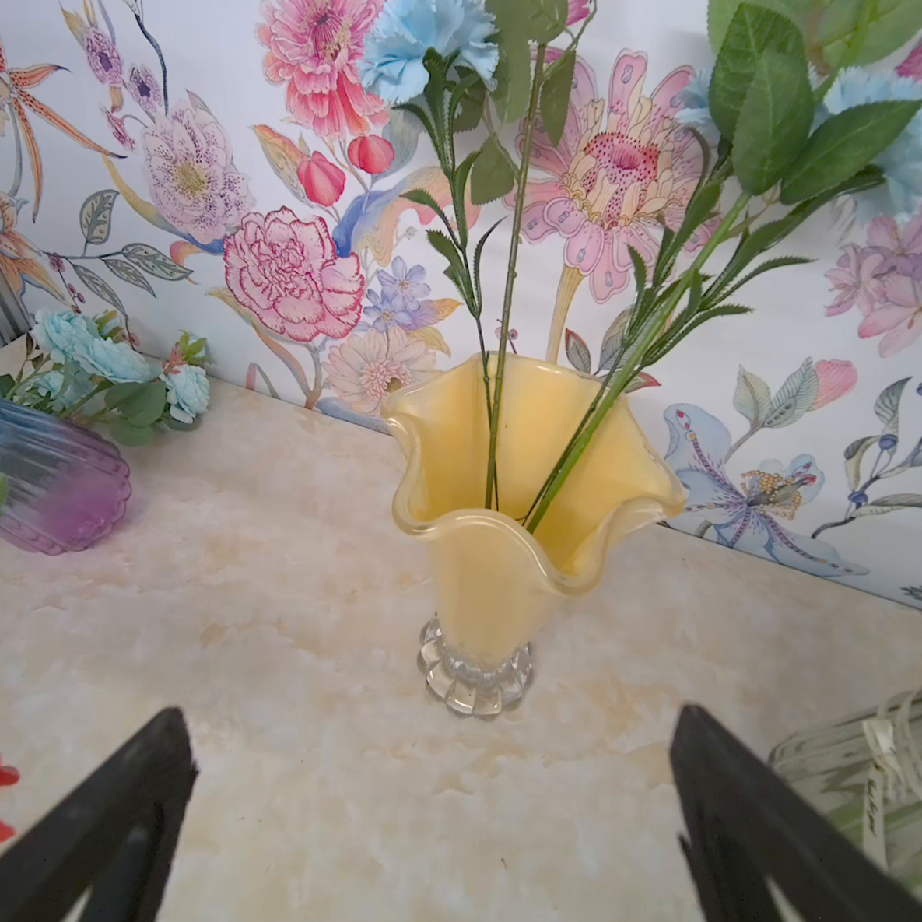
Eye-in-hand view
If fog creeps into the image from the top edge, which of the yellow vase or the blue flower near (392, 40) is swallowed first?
The blue flower

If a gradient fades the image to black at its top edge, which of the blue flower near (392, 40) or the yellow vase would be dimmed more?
The blue flower

